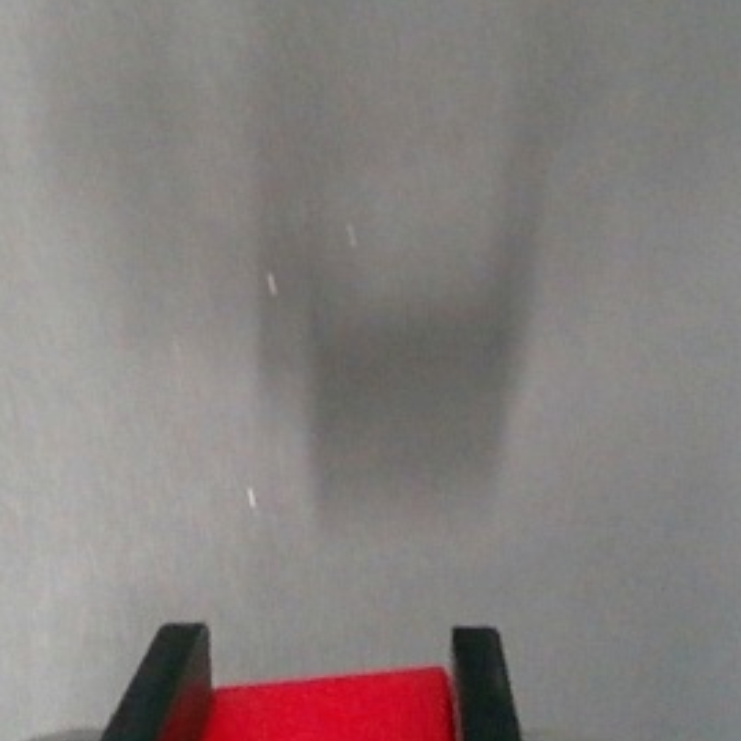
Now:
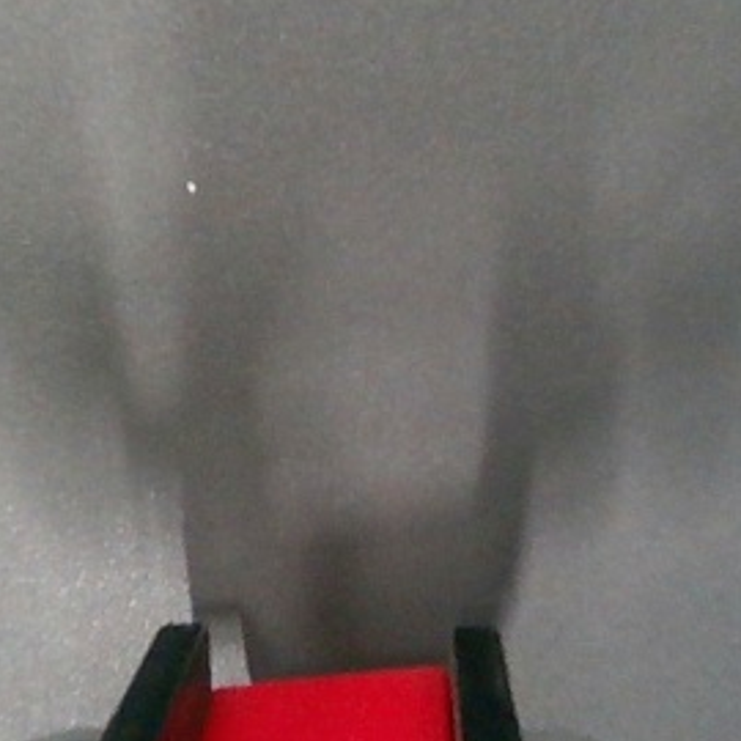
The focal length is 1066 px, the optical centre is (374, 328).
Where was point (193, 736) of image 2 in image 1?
on the gripper
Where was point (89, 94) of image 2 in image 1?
[186, 443]
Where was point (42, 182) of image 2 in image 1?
[148, 497]
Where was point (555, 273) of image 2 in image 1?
[490, 567]
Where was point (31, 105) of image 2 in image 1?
[146, 448]
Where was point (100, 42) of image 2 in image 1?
[198, 411]
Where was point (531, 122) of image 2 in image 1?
[482, 472]
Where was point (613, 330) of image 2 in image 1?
[526, 605]
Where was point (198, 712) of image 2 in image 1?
on the gripper
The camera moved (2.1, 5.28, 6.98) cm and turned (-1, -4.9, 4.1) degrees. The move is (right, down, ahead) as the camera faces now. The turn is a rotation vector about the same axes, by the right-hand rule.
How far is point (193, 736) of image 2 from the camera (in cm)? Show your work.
Same point in image 1: it moves with the camera, so can't triangulate
Estimated depth ~ 14.3 cm
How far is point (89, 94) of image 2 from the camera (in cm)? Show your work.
Same point in image 1: (186, 443)
Lens distortion: small
With the camera's turn undone = (186, 443) rotated by (1, 4.9, -4.1) degrees = (287, 433)
Shift in y = 433 - 94 = 339 px
Pixels from centre = 433 - 328 = 105 px
Depth = (focal length * move down - pixels from centre * move ahead) / shift = (1066 * 5.28 - 105 * 6.98) / 339 = (5628.48 - 732.9) / 339 = 4895.58 / 339 = 14.4 cm
